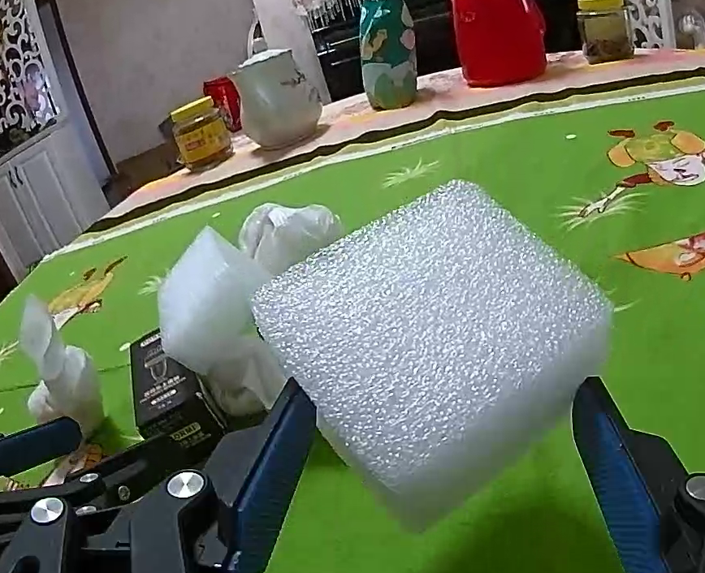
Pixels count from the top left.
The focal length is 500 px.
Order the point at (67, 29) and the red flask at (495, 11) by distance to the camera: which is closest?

The red flask at (495, 11).

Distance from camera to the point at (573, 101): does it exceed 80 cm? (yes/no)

No.

